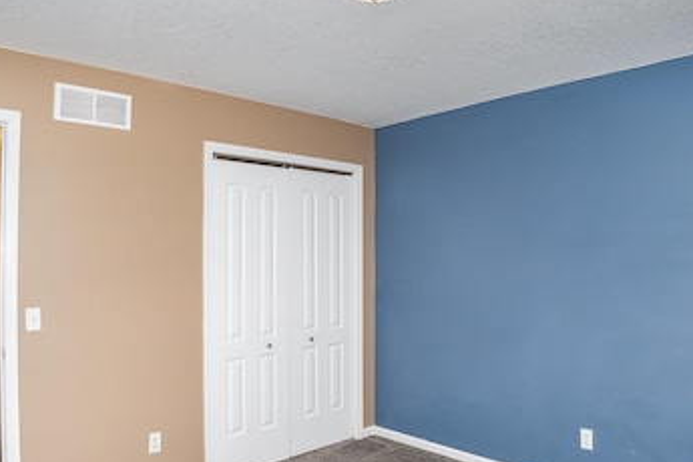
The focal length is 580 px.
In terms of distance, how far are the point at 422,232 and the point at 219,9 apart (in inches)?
92.9

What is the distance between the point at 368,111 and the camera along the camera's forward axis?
4417 millimetres

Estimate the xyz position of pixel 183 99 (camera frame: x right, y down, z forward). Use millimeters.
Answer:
(-1001, -790, 3774)

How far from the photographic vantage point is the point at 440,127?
4424 millimetres

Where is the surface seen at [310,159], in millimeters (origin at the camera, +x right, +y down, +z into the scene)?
(-265, -509, 4466)

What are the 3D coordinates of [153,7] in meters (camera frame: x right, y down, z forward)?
(-0.82, -0.93, 2.65)

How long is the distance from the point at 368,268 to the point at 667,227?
2.31 metres

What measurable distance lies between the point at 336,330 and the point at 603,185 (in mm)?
2223

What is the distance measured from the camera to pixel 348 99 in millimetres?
4092

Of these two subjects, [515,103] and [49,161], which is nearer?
[49,161]

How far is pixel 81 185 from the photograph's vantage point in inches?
131

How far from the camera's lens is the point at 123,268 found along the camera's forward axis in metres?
3.44

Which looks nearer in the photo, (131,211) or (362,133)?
(131,211)

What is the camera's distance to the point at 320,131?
4.56 meters

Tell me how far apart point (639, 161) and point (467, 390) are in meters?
1.89

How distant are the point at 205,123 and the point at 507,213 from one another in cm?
206

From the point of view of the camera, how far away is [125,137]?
11.5ft

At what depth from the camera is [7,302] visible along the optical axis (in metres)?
3.03

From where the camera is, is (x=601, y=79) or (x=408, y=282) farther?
(x=408, y=282)

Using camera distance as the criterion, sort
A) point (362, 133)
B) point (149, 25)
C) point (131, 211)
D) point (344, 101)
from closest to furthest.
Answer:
1. point (149, 25)
2. point (131, 211)
3. point (344, 101)
4. point (362, 133)

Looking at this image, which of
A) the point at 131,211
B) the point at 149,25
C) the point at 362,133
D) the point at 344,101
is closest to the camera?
the point at 149,25

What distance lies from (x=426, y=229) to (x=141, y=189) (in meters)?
2.06

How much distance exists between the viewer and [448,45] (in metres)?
3.07
